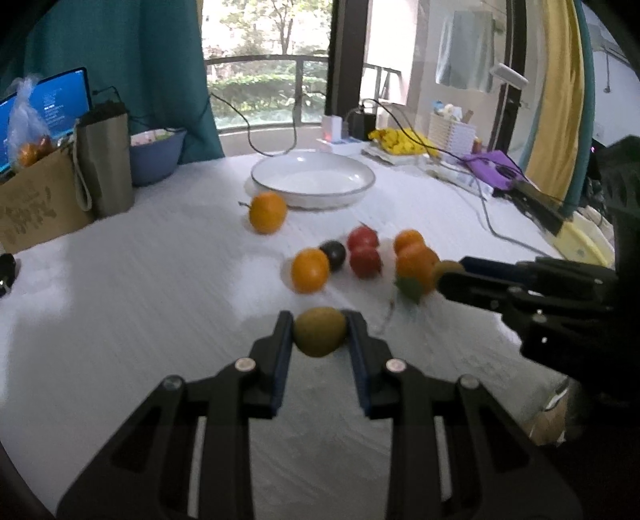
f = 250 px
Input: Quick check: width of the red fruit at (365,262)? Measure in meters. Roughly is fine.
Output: About 0.03 m.
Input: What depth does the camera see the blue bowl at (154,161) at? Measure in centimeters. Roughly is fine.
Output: About 32 cm.
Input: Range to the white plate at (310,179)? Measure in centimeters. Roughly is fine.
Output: About 37 cm.
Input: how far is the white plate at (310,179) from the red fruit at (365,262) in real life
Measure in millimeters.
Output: About 209 mm.
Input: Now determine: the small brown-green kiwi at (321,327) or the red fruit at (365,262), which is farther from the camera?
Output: The red fruit.
